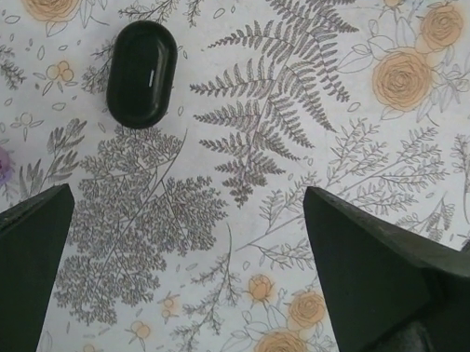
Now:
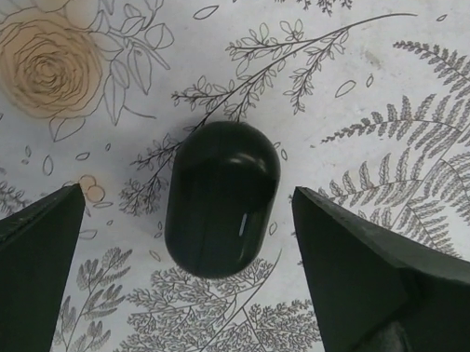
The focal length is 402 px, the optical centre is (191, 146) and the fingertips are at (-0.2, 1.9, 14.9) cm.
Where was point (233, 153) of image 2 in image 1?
[146, 32]
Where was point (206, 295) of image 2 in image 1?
[135, 166]
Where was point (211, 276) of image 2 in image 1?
[130, 121]
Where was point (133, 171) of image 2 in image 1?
[92, 60]
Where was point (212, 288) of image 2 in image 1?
[140, 159]
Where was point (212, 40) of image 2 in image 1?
out of view
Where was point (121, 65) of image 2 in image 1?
out of view
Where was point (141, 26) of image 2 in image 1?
out of view
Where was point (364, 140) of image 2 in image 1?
[234, 48]
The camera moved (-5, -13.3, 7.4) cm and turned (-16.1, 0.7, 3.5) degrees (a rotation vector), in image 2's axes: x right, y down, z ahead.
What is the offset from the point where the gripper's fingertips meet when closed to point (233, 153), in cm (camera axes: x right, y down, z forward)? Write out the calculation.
Match in image 1: (146, 32)
Lens distortion: small
Corrected for the turn = (146, 32) rotated by (16.1, -0.7, -3.5) degrees = (123, -101)
Parallax in y = -101 - 153 = -254 px
Pixels from centre = -101 - 146 = -247 px
Depth = (focal length · move down - pixels from centre · move ahead) / parallax = (402 · (-13.3) - (-247) · 7.4) / (-254) = (-5346.6 - (-1827.8)) / (-254) = -3518.8 / (-254) = 13.9 cm
Right of the camera = (x - centre x) · depth / focal length = (233 - 191) · 13.9 / 402 = 1.5 cm
Down from the camera = (y - centre y) · depth / focal length = (153 - 146) · 13.9 / 402 = 0.2 cm
Offset = (right, down, depth) - fingertips = (1.5, 0.2, 13.9) - (-0.2, 1.9, 14.9) = (1.7, -1.7, -1.0) cm
Would closing now pinch that exact spot? no
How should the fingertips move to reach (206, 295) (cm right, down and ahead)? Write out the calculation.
Match in image 1: (135, 166)
Lens distortion: small
Corrected for the turn = (135, 166) rotated by (16.1, -0.7, -3.5) degrees = (126, 55)
Parallax in y = 55 - 295 = -240 px
Pixels from centre = 55 - 146 = -91 px
Depth = (focal length · move down - pixels from centre · move ahead) / parallax = (402 · (-13.3) - (-91) · 7.4) / (-240) = (-5346.6 - (-673.4)) / (-240) = -4673.2 / (-240) = 19.5 cm
Right of the camera = (x - centre x) · depth / focal length = (206 - 191) · 19.5 / 402 = 0.7 cm
Down from the camera = (y - centre y) · depth / focal length = (295 - 146) · 19.5 / 402 = 7.2 cm
Offset = (right, down, depth) - fingertips = (0.7, 7.2, 19.5) - (-0.2, 1.9, 14.9) = (0.9, 5.3, 4.6) cm
Would closing now pinch that exact spot? no
